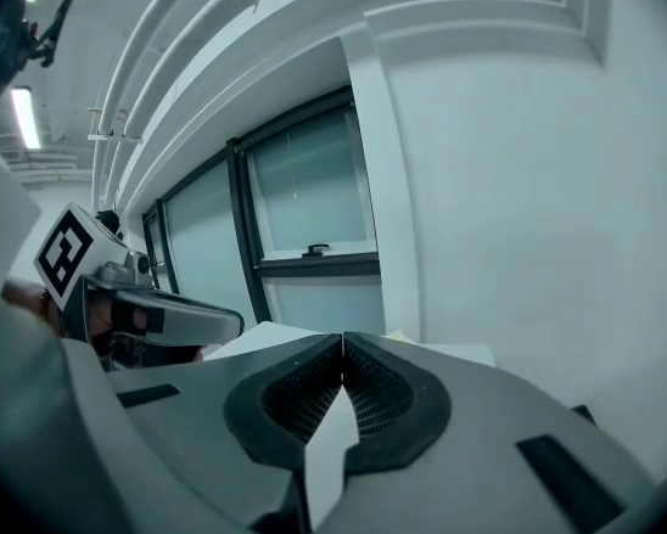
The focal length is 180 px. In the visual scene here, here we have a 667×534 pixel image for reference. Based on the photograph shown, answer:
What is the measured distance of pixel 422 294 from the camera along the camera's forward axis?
1.727 ft

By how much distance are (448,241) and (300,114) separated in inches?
35.20

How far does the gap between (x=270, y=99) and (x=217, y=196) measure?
87.9 centimetres

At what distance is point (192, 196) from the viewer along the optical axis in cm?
140.7

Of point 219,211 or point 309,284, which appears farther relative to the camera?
point 219,211

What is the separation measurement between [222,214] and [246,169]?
0.45 metres

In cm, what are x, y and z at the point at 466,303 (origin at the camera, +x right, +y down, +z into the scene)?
(40.1, 11.9, 48.1)

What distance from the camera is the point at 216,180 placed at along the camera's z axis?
3.970ft

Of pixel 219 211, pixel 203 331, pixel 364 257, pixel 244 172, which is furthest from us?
pixel 219 211

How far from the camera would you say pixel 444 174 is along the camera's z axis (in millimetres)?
410

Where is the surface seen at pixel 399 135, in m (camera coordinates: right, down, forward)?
(0.180, -0.356, 0.408)

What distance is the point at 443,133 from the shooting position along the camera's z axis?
14.76 inches

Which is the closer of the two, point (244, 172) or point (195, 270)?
point (244, 172)

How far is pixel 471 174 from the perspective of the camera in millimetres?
379

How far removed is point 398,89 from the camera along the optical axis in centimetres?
37.8

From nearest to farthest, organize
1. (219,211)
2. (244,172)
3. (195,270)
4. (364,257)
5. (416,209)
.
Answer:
1. (416,209)
2. (364,257)
3. (244,172)
4. (219,211)
5. (195,270)

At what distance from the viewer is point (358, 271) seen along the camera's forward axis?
2.856 ft

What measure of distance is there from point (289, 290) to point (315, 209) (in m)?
0.54

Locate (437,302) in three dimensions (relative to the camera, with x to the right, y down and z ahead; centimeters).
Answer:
(31.9, 11.4, 52.0)

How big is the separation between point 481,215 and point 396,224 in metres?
0.24

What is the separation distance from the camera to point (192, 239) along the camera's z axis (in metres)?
1.55

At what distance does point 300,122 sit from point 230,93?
0.38 metres

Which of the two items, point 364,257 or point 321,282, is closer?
point 364,257
